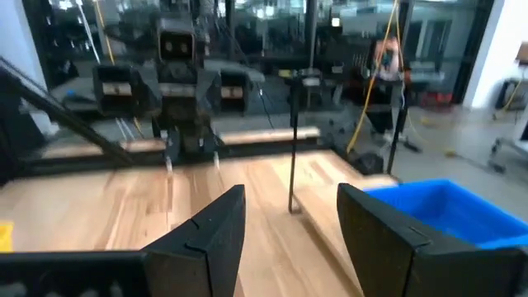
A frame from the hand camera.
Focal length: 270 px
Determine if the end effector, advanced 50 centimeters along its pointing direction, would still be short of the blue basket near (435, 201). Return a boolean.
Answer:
False
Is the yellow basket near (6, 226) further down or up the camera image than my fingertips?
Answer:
In the camera image, the yellow basket near (6, 226) appears further down.
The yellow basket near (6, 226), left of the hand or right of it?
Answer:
To bring the tool in line with the yellow basket near (6, 226), nudge it left.
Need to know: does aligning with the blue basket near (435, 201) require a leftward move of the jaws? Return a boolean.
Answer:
False
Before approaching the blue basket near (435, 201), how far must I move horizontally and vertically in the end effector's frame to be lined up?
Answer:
To center the blue basket near (435, 201) on the tool axis, the gripper moves 20.9 centimeters right and 13.3 centimeters down.
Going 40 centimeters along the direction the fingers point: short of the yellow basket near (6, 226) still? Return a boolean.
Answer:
False
